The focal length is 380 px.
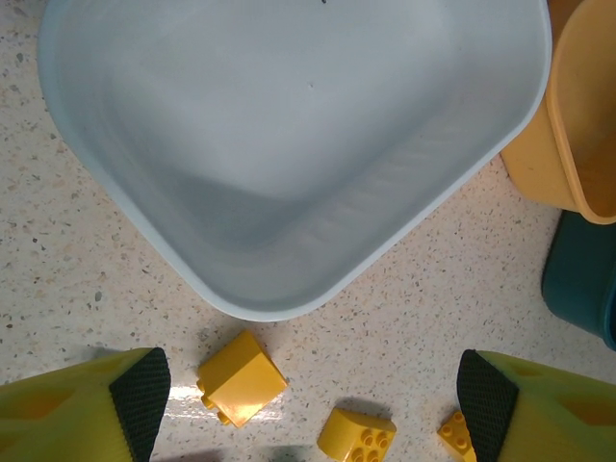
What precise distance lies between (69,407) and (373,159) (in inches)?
8.25

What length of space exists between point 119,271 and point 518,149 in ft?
0.938

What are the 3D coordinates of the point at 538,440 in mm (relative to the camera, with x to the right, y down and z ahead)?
(39, 35, 62)

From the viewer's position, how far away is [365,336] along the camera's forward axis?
0.284 meters

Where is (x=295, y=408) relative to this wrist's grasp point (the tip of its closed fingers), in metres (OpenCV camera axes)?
(-0.010, 0.095, 0.177)

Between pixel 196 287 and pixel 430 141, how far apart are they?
0.171 metres

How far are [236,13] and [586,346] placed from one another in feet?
1.621

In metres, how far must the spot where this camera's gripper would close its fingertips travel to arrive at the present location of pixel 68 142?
0.111

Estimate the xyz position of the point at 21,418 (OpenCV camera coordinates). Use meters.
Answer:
(-0.047, 0.031, 0.061)

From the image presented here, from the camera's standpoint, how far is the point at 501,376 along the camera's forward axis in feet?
0.240

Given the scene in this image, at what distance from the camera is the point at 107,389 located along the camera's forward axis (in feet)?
0.221

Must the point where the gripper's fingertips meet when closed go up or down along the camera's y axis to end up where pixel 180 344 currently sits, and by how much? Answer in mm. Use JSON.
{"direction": "down", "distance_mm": 34}

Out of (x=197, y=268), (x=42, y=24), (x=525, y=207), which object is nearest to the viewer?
(x=42, y=24)

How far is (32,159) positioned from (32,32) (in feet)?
0.186

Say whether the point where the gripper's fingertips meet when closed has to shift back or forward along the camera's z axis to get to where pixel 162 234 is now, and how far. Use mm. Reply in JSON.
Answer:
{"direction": "forward", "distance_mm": 52}

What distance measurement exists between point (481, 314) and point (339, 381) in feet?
0.490

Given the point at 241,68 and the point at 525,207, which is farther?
the point at 525,207

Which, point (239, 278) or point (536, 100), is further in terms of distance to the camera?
point (536, 100)

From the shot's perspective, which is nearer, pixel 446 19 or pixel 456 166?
pixel 456 166

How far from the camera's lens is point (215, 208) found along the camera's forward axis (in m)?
0.216

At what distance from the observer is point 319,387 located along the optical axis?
10.85 inches

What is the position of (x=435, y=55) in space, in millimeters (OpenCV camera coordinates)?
(86, -118, 251)

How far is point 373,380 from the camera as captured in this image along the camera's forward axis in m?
0.297

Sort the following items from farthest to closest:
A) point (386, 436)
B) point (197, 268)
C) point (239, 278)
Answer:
point (386, 436)
point (239, 278)
point (197, 268)

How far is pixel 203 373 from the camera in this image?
22.3cm

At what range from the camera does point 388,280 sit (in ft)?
0.929

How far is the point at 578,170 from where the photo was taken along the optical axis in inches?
12.97
